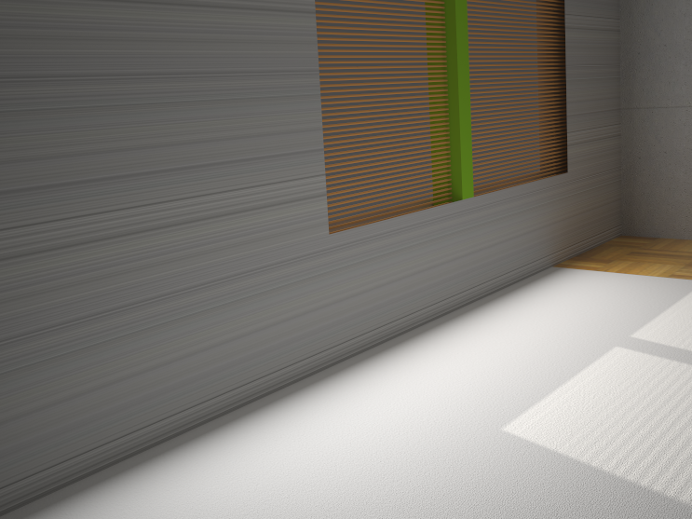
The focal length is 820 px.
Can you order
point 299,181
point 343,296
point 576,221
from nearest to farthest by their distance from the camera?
point 299,181 < point 343,296 < point 576,221

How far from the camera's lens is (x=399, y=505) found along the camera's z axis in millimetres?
2752

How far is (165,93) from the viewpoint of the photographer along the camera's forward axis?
10.5ft

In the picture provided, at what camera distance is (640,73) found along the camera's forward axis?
674 centimetres

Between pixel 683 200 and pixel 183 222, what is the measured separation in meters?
4.84

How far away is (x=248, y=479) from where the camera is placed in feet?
9.85

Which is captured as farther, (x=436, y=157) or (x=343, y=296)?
(x=436, y=157)

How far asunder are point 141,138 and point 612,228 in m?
4.87

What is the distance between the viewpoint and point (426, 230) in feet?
15.5

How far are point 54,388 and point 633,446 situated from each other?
2.11 metres

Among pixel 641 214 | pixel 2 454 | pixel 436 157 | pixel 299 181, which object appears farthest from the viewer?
pixel 641 214

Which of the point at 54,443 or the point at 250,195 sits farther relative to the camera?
the point at 250,195

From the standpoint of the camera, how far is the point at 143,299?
10.6ft

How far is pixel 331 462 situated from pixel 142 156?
1.36 metres

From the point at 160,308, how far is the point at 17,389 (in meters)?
0.64

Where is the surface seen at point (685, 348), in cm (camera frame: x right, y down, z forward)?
(169, 44, 411)

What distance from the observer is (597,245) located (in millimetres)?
6715

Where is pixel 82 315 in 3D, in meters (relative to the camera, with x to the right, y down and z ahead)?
(-0.96, 0.20, 3.02)

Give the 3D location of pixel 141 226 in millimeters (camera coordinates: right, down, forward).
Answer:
(-791, -127, 3182)

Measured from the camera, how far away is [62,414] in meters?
2.99

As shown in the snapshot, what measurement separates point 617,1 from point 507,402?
4431 millimetres

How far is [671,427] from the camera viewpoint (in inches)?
127
